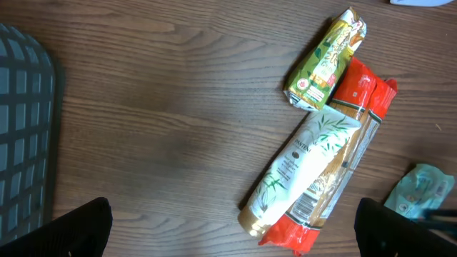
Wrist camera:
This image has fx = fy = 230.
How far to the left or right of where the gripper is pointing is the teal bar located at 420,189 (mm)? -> right: 304
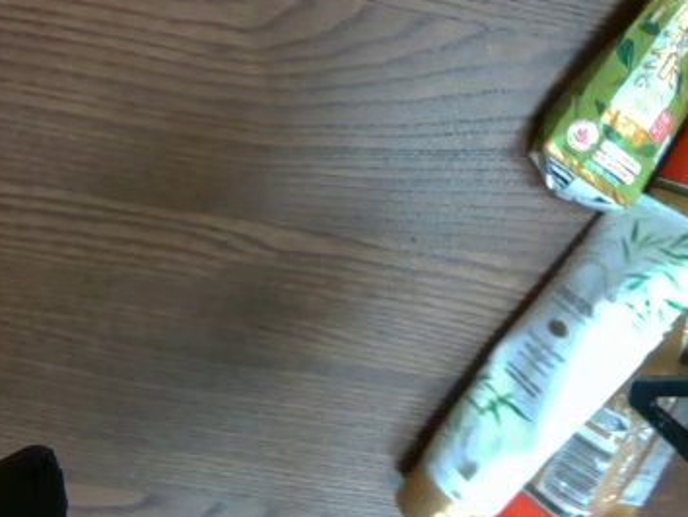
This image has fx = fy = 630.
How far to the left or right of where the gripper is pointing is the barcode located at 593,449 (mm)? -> right: 108
